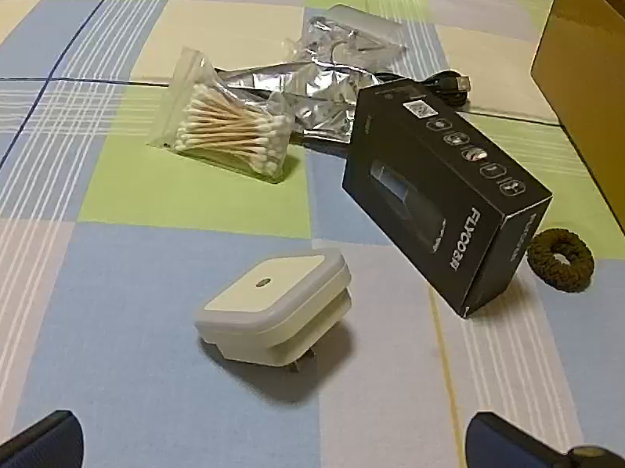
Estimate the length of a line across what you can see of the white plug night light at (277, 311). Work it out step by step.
Real size ≈ 7.2 cm
Endpoints: (222, 355), (344, 260)
Apparent size = √((344 - 222)² + (355 - 260)²) = 155 px
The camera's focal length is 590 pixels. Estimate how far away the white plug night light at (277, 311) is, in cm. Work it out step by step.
Depth = focal length · real size / apparent size = 590 · 7.2 / 155 = 27.4 cm
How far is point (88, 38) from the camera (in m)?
0.50
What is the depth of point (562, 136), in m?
0.47
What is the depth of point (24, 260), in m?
0.33
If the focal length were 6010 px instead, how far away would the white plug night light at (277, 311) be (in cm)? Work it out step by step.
Depth = focal length · real size / apparent size = 6010 · 7.2 / 155 = 279.2 cm
